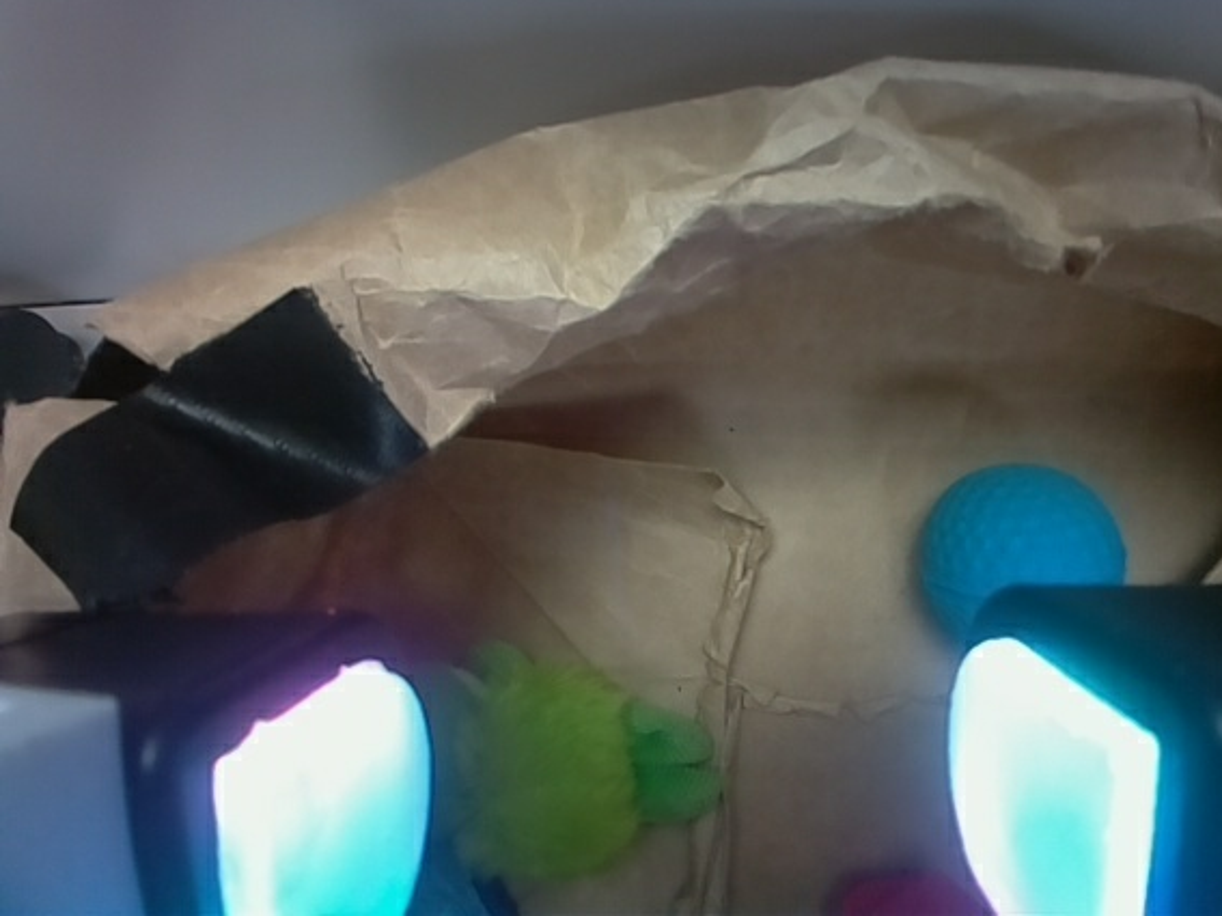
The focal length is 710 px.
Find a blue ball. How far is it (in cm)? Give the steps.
Location: (1018, 522)
Edges: (919, 573), (1104, 508)
Apparent span = √((1104 − 919)² + (573 − 508)²) = 196 px
Actual span ≈ 3.8 cm
Distance from the camera = focal length × actual span ÷ apparent span = 710 × 3.8 ÷ 196 = 13.8 cm
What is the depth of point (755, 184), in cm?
7.4
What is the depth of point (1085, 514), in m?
0.135
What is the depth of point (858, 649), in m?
0.165
